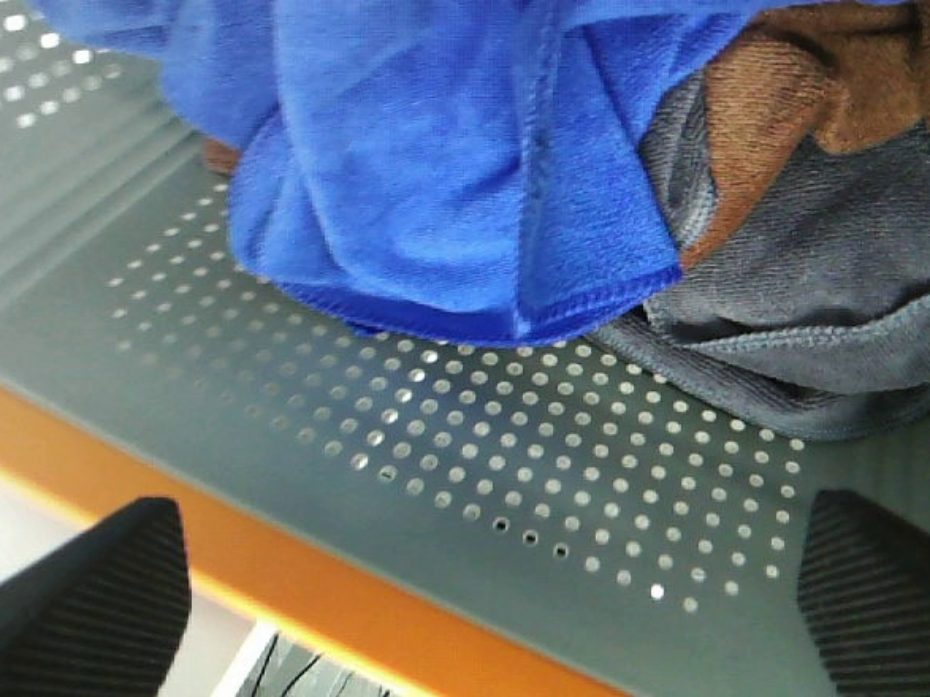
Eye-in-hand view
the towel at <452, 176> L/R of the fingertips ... left
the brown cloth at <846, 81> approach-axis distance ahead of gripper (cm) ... 11.6
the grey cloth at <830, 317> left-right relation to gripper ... right
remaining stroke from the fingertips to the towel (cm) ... 15.8
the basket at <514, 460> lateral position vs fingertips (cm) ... right 0.9
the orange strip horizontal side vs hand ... left
